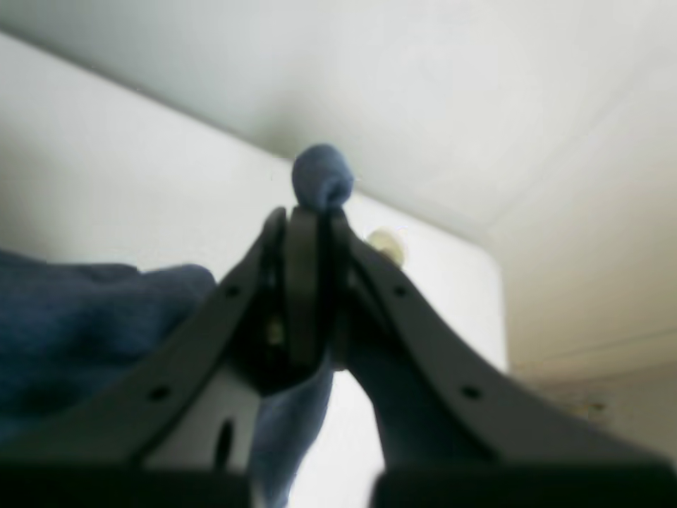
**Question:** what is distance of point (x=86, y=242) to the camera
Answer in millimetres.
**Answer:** 365

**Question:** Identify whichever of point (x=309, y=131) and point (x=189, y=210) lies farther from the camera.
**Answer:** point (x=309, y=131)

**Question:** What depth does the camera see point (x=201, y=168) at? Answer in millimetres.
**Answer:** 460

